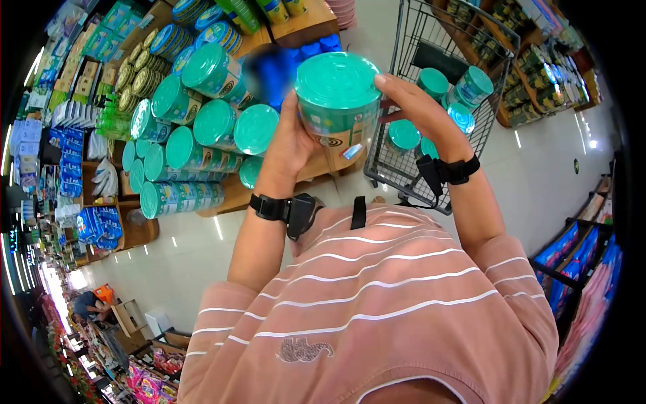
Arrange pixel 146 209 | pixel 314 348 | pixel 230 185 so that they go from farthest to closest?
pixel 230 185, pixel 146 209, pixel 314 348

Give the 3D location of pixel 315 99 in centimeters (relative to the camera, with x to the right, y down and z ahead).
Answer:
(0.6, -13.5, 25.6)

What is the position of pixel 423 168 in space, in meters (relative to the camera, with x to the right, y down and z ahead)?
(0.185, -0.052, 0.304)

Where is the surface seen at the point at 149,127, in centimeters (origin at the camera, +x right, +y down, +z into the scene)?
(-48.4, -22.0, 45.1)

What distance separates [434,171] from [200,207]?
86.7 centimetres

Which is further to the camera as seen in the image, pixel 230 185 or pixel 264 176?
pixel 230 185

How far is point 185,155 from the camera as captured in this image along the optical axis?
0.531 m

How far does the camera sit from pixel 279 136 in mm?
292

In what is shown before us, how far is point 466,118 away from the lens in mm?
610

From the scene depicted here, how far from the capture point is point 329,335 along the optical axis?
152 mm

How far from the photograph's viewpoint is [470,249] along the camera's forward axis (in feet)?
0.928

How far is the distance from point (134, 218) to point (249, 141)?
2041 millimetres

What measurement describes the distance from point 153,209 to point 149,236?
162.1 cm

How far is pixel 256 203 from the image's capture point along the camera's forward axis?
1.055 ft

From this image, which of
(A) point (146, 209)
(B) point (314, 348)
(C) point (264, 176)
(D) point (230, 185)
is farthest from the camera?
(D) point (230, 185)

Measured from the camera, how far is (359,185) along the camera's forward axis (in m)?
1.289

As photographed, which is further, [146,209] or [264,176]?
[146,209]

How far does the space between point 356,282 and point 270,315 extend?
0.321 feet

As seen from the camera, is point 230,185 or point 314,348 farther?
point 230,185

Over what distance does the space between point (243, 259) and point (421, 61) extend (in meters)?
0.989

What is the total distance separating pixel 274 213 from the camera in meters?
0.325

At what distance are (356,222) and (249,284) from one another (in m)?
0.211

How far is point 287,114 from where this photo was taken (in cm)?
27.8
